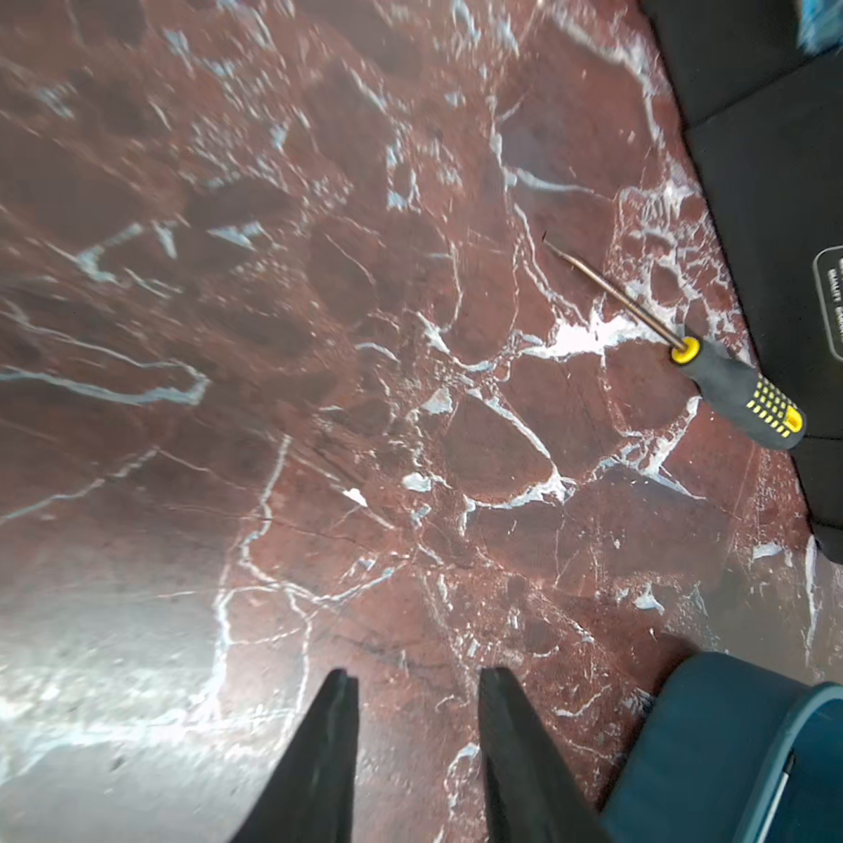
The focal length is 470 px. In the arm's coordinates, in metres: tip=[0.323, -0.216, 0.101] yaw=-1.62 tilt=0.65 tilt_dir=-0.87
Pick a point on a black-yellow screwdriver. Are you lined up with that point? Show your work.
Black-yellow screwdriver: at (739, 393)
Going straight down, the gripper lands at: (300, 559)
Error right in the image ≈ 0.224 m
Error up in the image ≈ 0.056 m
Image right, in the arm's axes = (cos(yaw), sin(yaw)) = (cos(-1.62), sin(-1.62)) = (-0.049, -0.999)
Image up, in the arm's axes = (-sin(yaw), cos(yaw)) = (0.999, -0.049)
Move = error right × image right + error up × image up = 0.224 × (-0.049, -0.999) + 0.056 × (0.999, -0.049) = (0.045, -0.227) m
Target = tip + move = (0.323, -0.216) + (0.045, -0.227) = (0.368, -0.443) m
Distance to move = √(0.045² + (-0.227)²) = 0.231 m
Lined up (within 0.02 m)? 0.231 ≥ 0.02, so no
